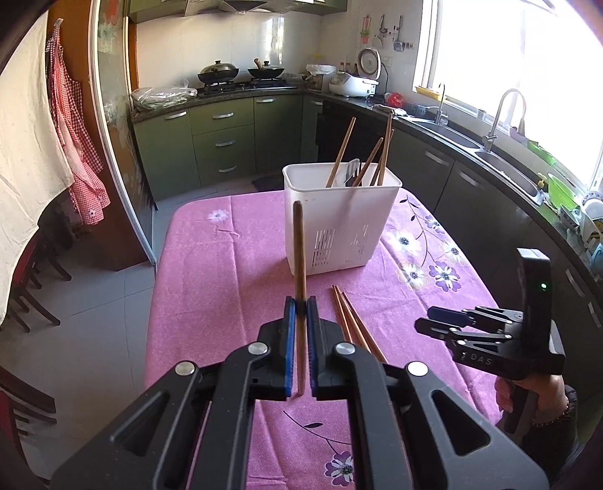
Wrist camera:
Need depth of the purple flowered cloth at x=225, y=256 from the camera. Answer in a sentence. The depth is 0.377 m.
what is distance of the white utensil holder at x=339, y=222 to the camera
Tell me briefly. Somewhere near 0.286 m.
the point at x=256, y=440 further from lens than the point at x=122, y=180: no
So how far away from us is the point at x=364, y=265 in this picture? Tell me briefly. 0.378 m or so.
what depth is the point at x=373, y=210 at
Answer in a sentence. Its depth is about 0.283 m.
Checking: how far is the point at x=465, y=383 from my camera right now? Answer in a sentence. That's 0.225 m.
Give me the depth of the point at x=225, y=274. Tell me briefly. Roughly 0.350 m from the viewpoint.
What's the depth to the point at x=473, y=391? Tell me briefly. Approximately 0.214 m.
